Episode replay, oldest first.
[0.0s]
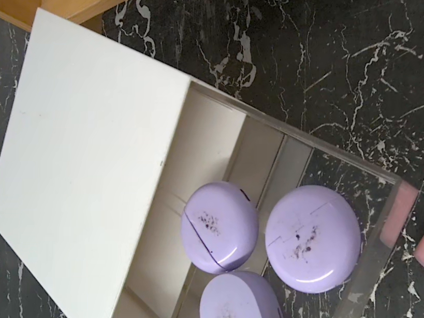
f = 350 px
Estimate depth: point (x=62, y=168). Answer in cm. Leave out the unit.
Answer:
26.5
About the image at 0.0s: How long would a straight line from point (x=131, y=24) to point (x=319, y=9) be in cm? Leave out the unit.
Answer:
25.9
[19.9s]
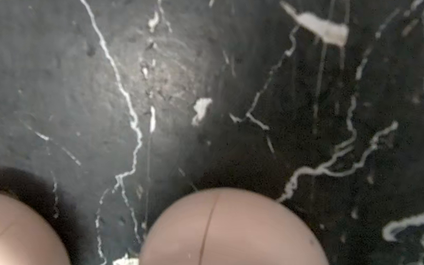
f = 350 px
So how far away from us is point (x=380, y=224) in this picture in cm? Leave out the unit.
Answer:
8.9
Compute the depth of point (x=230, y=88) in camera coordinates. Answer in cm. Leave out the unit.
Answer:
8.4
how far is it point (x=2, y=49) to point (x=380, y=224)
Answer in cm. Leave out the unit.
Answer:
10.8
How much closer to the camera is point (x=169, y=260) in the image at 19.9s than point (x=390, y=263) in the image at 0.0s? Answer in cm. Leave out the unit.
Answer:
14.6
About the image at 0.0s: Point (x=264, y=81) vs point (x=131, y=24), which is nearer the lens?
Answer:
point (x=264, y=81)
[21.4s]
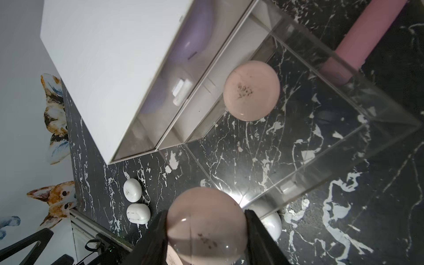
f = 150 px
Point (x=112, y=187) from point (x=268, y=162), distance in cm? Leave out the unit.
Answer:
40.0
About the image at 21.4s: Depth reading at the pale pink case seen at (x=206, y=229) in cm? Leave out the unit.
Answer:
7.5
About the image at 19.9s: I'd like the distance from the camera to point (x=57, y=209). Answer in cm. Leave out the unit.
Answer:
11.8
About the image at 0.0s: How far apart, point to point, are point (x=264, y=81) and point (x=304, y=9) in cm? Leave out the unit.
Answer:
6.8
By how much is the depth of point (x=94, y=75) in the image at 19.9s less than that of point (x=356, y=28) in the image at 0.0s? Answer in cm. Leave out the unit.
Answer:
18.9
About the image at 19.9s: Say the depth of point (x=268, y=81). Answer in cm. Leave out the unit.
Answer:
8.1
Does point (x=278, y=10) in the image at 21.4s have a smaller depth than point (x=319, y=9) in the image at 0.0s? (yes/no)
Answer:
Yes
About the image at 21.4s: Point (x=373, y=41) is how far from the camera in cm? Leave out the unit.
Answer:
12.9
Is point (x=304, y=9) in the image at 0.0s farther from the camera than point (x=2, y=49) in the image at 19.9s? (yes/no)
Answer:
Yes
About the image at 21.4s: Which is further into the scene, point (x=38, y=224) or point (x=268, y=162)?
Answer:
point (x=38, y=224)
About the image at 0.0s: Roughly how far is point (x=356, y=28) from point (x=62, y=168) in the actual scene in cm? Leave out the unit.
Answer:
24.0
